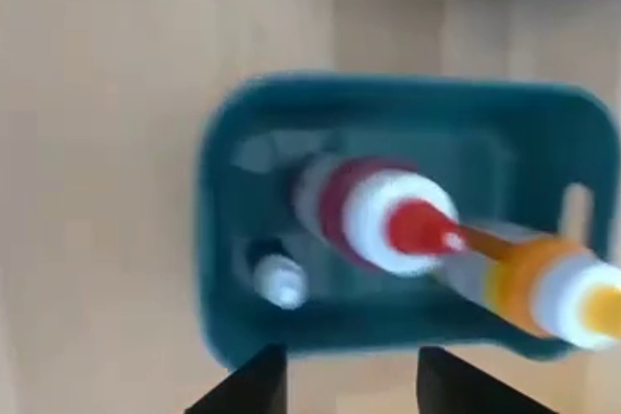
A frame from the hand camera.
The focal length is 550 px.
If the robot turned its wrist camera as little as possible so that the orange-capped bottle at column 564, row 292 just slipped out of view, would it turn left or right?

left

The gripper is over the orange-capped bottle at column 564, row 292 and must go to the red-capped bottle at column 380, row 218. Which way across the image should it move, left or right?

left

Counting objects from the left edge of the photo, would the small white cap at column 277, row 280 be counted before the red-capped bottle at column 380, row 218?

yes

